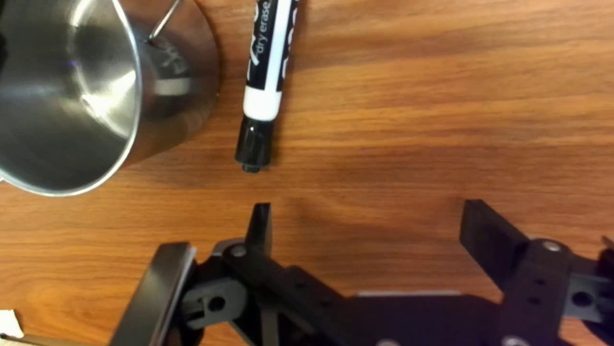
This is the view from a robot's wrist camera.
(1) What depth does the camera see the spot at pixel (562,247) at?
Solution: Roughly 0.110 metres.
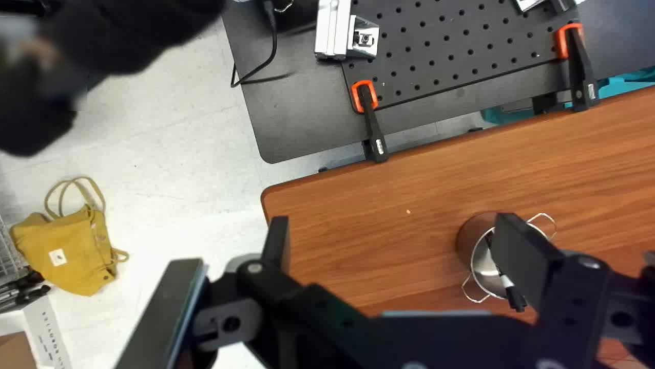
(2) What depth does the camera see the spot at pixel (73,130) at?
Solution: Roughly 1.340 metres.
